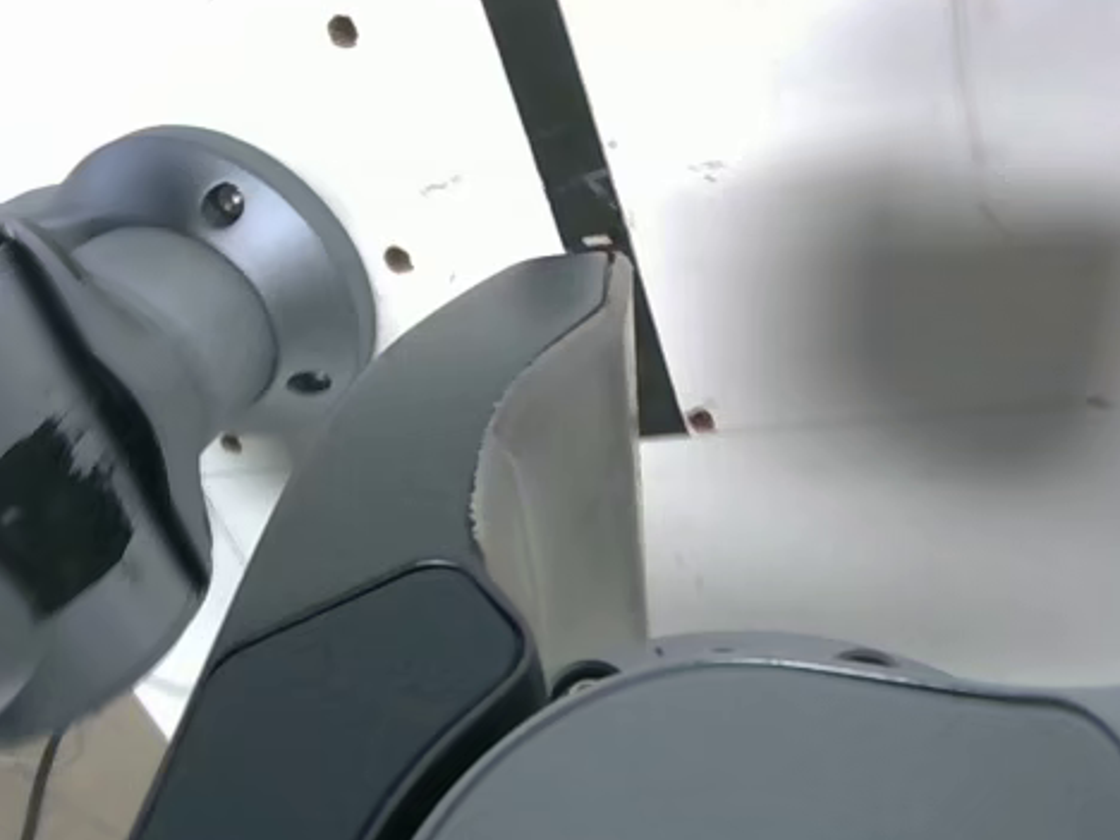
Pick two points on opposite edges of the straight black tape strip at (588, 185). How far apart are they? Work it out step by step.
True size ≈ 1.9 cm
Edge pixels: (549, 198), (611, 179)
Size in pixels = sqrt((611 - 549)^2 + (198 - 179)^2) = 65 px
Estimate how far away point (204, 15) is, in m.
0.256
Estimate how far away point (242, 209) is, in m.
0.272
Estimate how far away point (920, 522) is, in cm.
29.1
